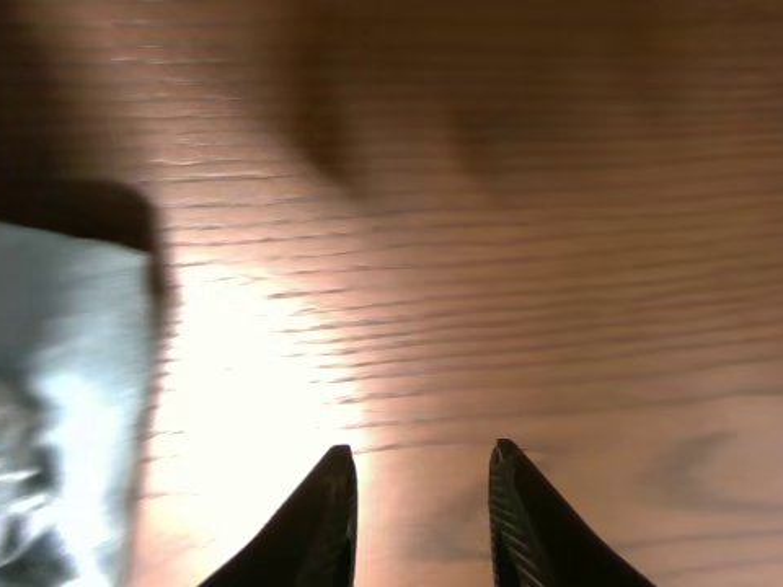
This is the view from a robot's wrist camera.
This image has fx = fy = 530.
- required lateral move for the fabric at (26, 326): left
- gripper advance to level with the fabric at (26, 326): 4.8 cm
